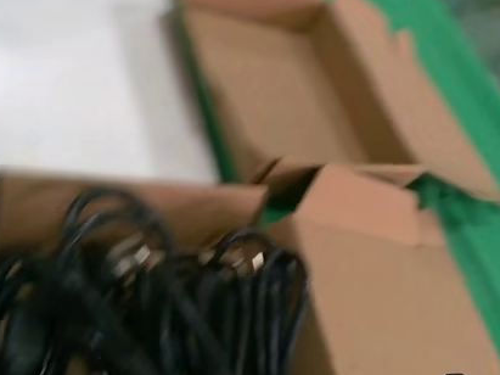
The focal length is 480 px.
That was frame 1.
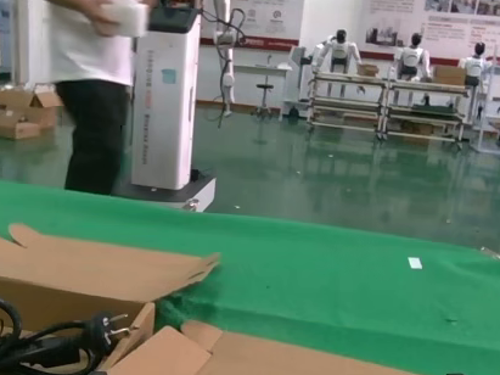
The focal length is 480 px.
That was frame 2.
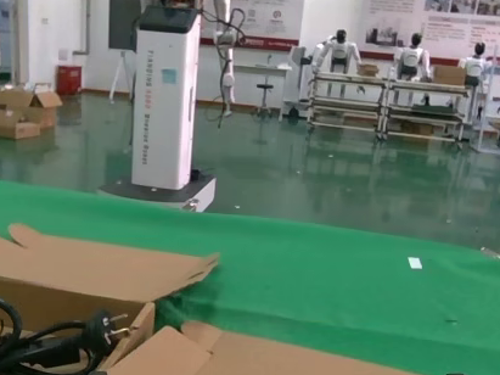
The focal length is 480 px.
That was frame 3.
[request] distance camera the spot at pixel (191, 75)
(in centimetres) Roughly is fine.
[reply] Around 254 cm
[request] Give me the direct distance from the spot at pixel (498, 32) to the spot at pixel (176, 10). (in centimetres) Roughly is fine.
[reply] Around 496 cm
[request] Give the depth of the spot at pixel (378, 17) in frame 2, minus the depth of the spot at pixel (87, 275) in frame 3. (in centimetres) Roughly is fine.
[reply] 563 cm
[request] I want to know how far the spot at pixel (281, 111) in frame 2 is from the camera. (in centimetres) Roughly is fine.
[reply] Around 642 cm
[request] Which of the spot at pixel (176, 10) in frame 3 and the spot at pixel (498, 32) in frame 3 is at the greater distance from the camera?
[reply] The spot at pixel (498, 32) in frame 3
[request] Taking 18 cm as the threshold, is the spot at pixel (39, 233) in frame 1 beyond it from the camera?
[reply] Yes
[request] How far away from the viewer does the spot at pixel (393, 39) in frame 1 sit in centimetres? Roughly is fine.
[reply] Around 71 cm
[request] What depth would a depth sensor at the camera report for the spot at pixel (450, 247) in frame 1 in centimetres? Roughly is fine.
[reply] Around 50 cm
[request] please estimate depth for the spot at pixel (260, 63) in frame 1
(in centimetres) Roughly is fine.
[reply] Around 51 cm
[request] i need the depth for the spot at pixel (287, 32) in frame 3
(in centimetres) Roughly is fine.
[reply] Around 633 cm
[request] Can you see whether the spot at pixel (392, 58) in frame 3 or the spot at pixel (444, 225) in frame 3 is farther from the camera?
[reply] The spot at pixel (392, 58) in frame 3
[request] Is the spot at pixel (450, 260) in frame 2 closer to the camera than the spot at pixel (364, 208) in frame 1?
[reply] No
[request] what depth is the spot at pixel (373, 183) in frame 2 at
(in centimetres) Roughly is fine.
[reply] Around 409 cm
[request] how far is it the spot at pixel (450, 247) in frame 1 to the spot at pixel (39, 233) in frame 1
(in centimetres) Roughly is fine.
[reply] Around 40 cm
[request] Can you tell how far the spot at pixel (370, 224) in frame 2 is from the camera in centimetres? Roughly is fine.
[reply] Around 319 cm
